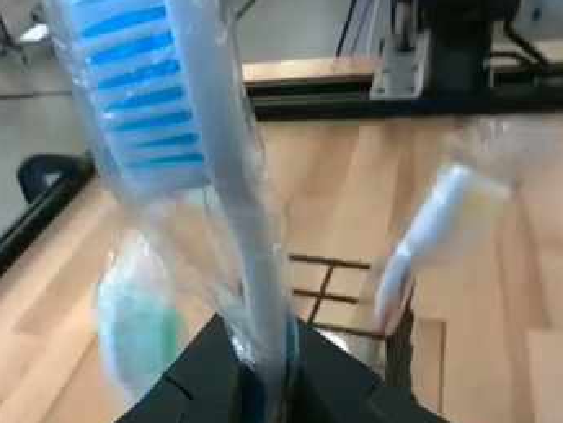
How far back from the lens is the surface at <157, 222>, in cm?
Around 8.9cm.
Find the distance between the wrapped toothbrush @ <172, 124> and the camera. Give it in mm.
It's roughly 84mm from the lens.
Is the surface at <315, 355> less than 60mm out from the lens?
no
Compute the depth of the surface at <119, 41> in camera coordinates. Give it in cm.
Approximately 8.0cm.
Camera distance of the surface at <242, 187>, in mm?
86mm.
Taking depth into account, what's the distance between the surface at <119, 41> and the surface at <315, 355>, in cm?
They're about 5.8cm apart.
